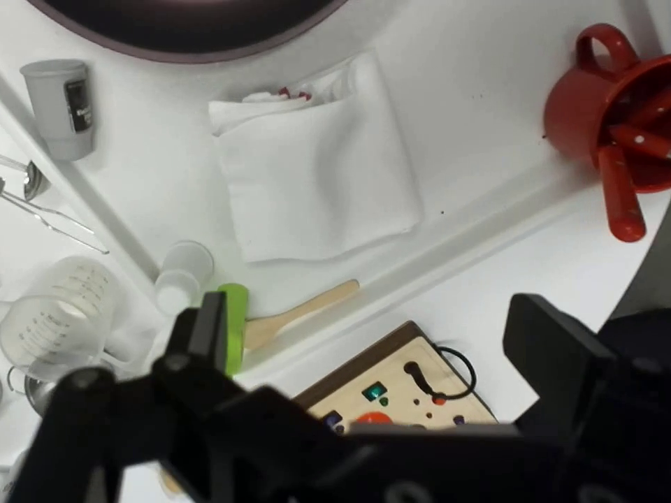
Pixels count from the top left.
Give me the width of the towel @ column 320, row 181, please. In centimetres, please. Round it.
about 15 cm
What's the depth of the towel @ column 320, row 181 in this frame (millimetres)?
about 386 mm
